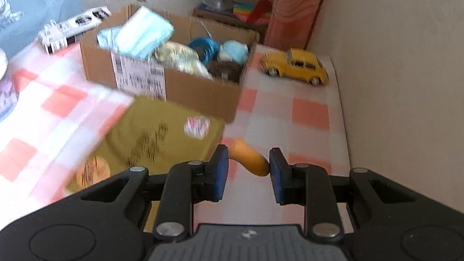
Width of the yellow toy car please.
5.2 centimetres
Work out how long the yellow toy car is.
11.2 centimetres
Looking at this photo, what's the depth of the cardboard box near (215, 98)?
30.5 centimetres
